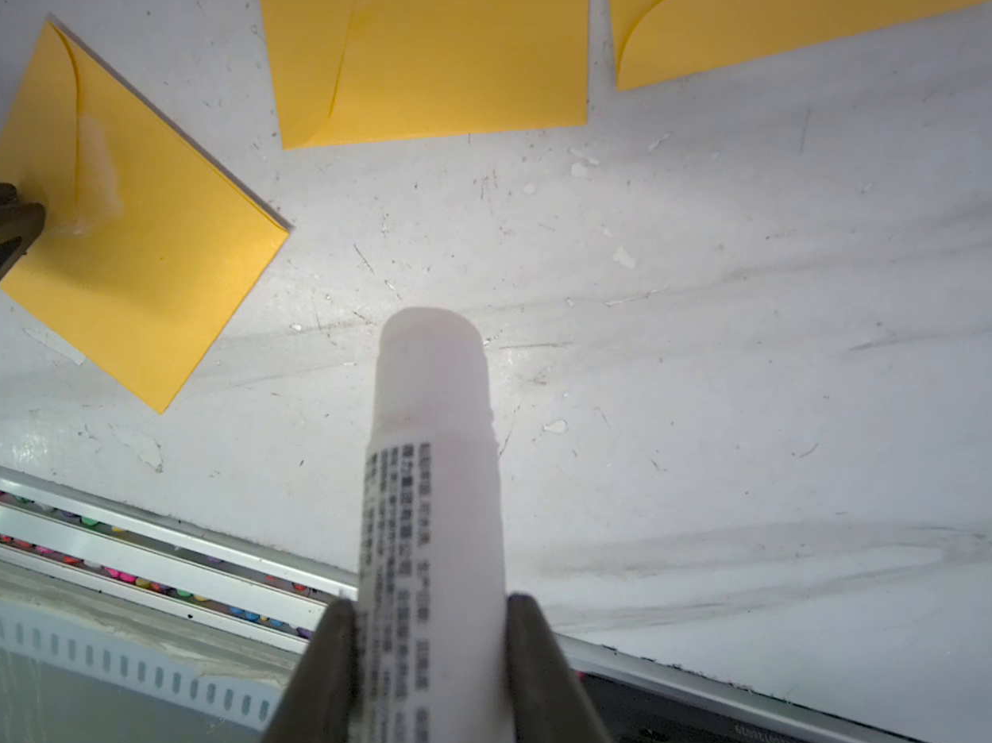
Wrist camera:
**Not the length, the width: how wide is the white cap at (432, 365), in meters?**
Probably around 0.02m.

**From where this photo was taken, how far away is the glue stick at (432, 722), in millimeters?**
That's 68mm.

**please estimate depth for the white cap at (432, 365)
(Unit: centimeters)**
The camera is 10cm from the white cap at (432, 365).

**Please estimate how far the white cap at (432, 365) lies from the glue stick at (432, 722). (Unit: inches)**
Around 2in, point to point.

